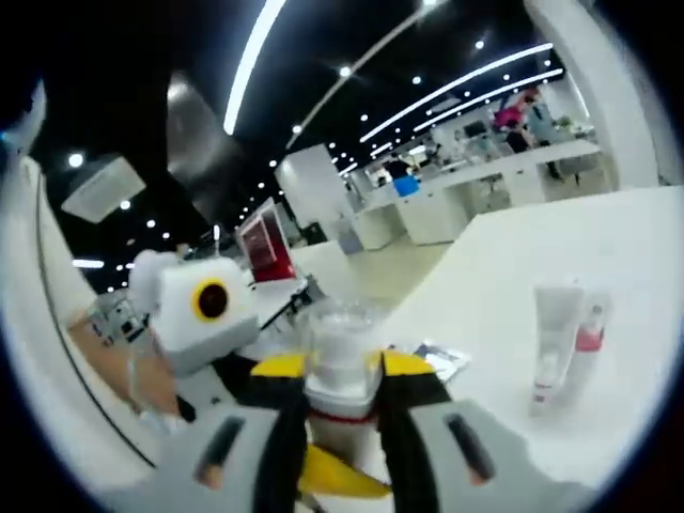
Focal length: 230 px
closer to camera (point x=332, y=183 vs point x=390, y=75)	point x=390, y=75
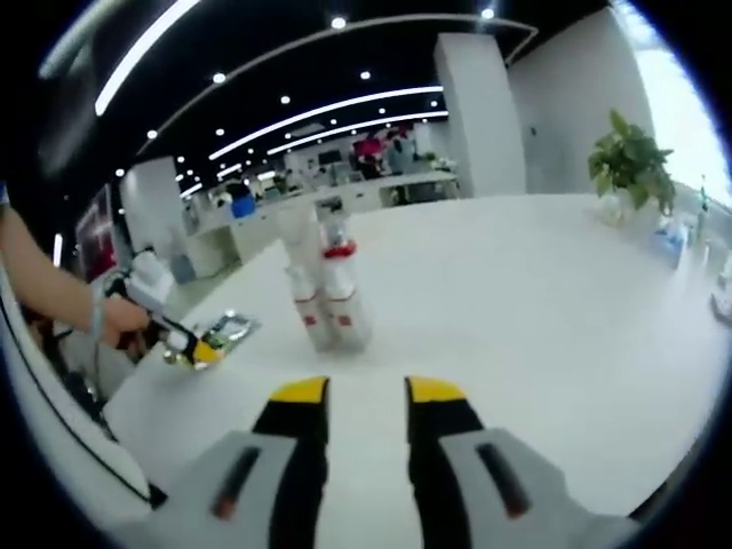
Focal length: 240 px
closer to camera (point x=461, y=145 vs point x=431, y=437)	point x=431, y=437
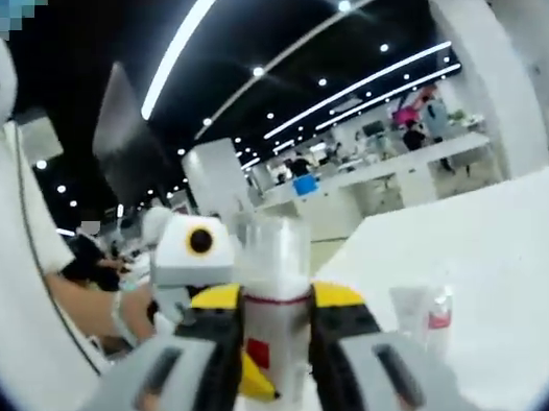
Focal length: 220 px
closer to camera (point x=200, y=8 vs point x=276, y=270)	point x=276, y=270
